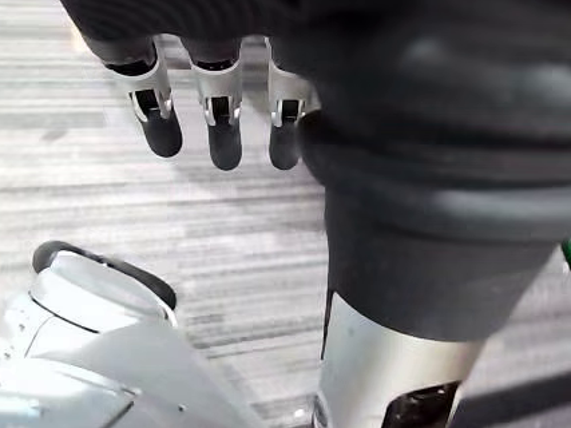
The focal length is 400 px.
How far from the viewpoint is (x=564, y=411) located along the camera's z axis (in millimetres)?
643

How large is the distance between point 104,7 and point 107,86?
66.9cm

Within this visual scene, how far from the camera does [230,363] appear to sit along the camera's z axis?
54.1cm

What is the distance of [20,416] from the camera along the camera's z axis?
0.115 m

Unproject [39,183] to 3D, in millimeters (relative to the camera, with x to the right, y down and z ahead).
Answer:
(-362, -44, 587)

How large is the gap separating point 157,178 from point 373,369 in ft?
1.986

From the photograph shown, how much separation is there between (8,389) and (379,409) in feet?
0.438

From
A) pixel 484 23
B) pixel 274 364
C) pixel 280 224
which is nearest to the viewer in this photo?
pixel 484 23

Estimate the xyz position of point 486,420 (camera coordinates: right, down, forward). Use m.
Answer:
(0.306, 0.316, 0.601)

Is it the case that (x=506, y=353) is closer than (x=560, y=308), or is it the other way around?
(x=506, y=353)

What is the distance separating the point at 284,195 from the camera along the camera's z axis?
673mm

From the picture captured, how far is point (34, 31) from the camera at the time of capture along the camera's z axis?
0.696 meters

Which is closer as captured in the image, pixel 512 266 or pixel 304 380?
pixel 512 266

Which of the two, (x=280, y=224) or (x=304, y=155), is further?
(x=280, y=224)

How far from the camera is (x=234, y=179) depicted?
0.665 metres

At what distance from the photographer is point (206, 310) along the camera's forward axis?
0.563 m

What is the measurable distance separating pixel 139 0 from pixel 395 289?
0.240ft

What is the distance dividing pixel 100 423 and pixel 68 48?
732mm

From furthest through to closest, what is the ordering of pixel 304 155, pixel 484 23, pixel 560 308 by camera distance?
pixel 560 308, pixel 304 155, pixel 484 23

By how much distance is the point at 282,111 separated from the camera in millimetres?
178

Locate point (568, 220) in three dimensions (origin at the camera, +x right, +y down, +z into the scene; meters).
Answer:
(0.038, 0.001, 0.058)

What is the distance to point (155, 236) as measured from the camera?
593 mm

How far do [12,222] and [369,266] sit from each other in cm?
62.7
